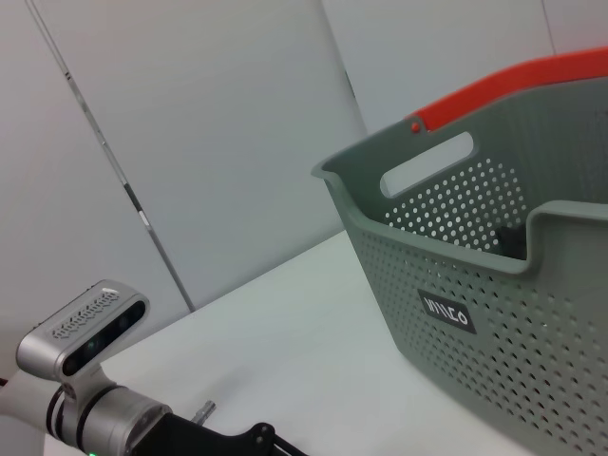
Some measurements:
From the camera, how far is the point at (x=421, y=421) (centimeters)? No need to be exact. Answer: Around 46 cm
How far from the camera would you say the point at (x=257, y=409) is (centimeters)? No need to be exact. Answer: Around 57 cm
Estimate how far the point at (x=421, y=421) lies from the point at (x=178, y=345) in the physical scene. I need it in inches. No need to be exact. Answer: Around 16 in
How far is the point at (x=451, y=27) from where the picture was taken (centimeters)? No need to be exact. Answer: Around 65 cm
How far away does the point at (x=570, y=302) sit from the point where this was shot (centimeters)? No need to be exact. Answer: Around 27 cm
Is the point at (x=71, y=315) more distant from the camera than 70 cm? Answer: No
